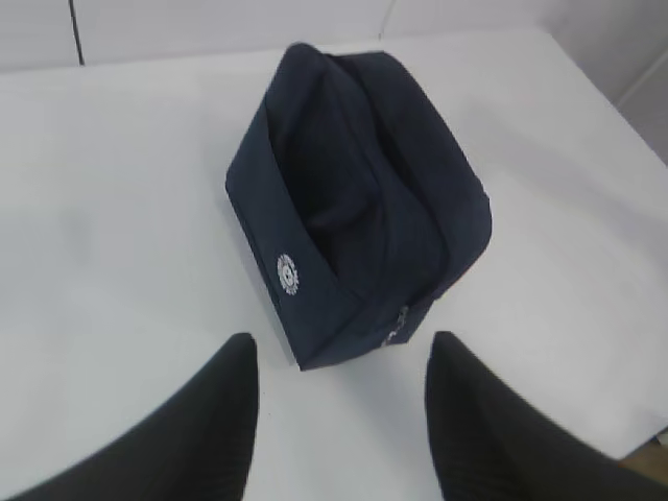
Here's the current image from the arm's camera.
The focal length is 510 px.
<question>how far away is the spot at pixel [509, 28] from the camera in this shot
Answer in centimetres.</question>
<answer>It's 93.6 centimetres away.</answer>
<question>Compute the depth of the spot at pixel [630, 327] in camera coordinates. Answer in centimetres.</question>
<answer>The depth is 62.2 centimetres.</answer>
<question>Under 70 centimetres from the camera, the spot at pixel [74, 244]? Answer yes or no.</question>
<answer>yes</answer>
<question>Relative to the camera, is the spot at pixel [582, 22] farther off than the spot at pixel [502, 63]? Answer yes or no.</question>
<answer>yes</answer>
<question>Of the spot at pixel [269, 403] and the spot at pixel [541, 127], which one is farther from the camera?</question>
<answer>The spot at pixel [541, 127], it's more distant.</answer>
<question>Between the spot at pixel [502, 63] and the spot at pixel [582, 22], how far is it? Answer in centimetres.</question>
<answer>Roughly 35.4 centimetres in a straight line.</answer>
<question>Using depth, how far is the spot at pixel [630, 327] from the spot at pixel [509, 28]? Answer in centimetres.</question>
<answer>About 57.7 centimetres, straight-line.</answer>
